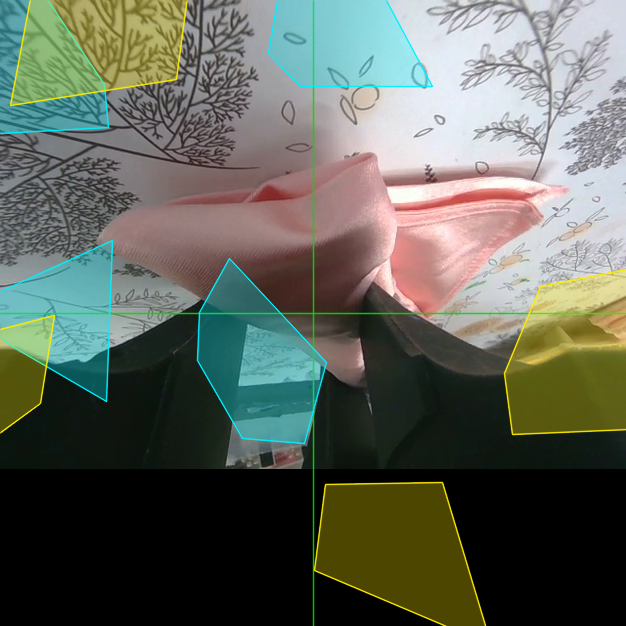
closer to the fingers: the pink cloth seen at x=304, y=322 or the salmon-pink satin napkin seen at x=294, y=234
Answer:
pink cloth
